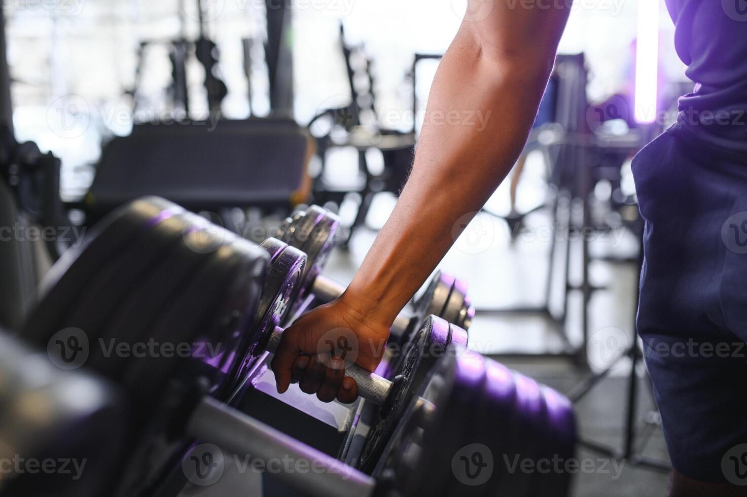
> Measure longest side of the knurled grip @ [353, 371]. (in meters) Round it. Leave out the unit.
0.13
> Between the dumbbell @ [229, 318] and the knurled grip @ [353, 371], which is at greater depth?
knurled grip
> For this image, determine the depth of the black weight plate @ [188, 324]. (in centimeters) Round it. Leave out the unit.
67
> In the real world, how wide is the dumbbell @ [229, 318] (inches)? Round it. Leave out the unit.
8
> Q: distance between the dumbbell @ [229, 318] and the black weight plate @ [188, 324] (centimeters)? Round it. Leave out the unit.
4
